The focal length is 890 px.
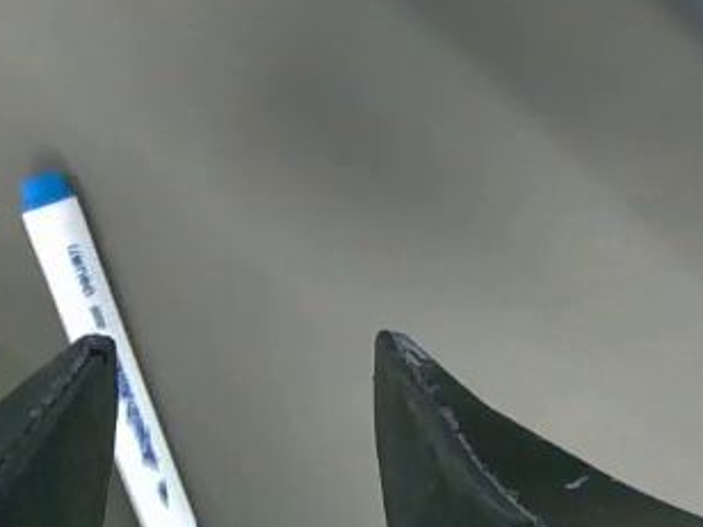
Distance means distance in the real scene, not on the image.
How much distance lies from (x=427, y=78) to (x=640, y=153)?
0.045 meters

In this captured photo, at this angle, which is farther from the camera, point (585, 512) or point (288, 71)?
point (288, 71)

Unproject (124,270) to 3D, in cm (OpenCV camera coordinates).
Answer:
(-5.4, 0.2, 20.6)

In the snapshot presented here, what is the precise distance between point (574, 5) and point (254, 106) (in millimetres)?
68

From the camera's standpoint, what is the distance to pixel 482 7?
7.27 inches

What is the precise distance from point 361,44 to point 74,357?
3.77 inches

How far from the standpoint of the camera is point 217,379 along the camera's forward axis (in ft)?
0.688

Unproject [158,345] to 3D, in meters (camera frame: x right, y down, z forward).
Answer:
(-0.046, 0.020, 0.210)

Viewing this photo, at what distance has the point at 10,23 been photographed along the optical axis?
0.197m

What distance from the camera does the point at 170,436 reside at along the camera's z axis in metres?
0.215

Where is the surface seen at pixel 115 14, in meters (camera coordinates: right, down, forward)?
(-0.053, -0.056, 0.193)

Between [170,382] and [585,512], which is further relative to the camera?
[170,382]

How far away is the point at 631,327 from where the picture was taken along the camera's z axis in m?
0.196

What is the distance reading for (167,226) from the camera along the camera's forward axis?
203 mm

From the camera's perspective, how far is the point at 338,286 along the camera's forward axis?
0.660 ft

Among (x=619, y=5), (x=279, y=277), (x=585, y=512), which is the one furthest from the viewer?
(x=279, y=277)

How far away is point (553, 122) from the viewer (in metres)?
0.188

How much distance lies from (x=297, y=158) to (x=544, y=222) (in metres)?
0.054

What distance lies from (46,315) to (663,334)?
140 millimetres

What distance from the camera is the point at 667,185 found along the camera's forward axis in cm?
18.8

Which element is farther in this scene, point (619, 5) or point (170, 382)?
point (170, 382)

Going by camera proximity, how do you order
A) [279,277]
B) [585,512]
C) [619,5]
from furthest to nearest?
[279,277]
[619,5]
[585,512]

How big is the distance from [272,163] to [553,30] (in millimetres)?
64
